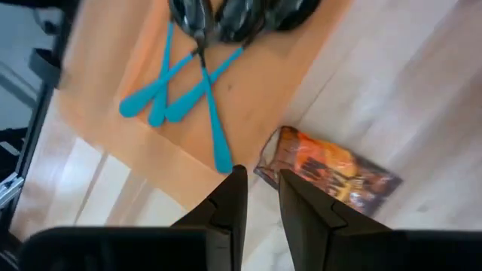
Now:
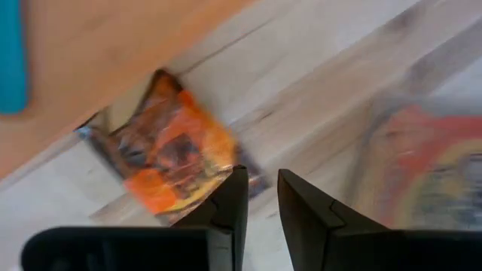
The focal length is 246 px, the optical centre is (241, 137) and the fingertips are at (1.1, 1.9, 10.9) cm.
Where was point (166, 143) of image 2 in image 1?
[301, 165]
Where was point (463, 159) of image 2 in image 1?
out of view
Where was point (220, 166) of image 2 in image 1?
[345, 174]
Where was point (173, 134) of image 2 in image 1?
[303, 158]
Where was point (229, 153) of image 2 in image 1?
[350, 162]
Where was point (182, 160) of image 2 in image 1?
[316, 175]
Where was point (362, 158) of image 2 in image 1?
out of view
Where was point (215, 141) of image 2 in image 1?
[333, 156]
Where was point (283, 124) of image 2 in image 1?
[390, 126]
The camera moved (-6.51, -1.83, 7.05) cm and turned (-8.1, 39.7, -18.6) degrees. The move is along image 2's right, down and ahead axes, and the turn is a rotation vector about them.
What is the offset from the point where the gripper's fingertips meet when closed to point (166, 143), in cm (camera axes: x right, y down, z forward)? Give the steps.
In image 1: (301, 165)
Lens distortion: small
With the camera's turn undone = (301, 165) rotated by (8.1, -39.7, 18.6) degrees = (117, 119)
Parallax in x = 117 - 166 = -49 px
Pixels from centre = 117 - 241 = -124 px
Depth = (focal length · move right - pixels from centre · move ahead) / parallax = (246 · (-6.51) - (-124) · 7.05) / (-49) = (-1601.46 - (-874.2)) / (-49) = -727.26 / (-49) = 14.8 cm
Right of the camera = (x - centre x) · depth / focal length = (166 - 241) · 14.8 / 246 = -4.5 cm
Down from the camera = (y - centre y) · depth / focal length = (143 - 137) · 14.8 / 246 = 0.4 cm
From the fingertips = (right, down, depth) - fingertips = (-4.5, 0.4, 14.8) - (1.1, 1.9, 10.9) = (-5.6, -1.5, 3.9) cm
Would closing now pinch that exact spot? no
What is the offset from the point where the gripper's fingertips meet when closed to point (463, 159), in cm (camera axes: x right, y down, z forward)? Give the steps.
In image 1: out of view, so can't triangulate
Depth by eye ≈ 13.9 cm
Right of the camera ≈ 12.7 cm
Down from the camera ≈ 1.2 cm
From the fingertips = (right, down, depth) - fingertips = (12.7, 1.2, 13.9) - (1.1, 1.9, 10.9) = (11.6, -0.7, 3.0) cm
Would closing now pinch that exact spot? no
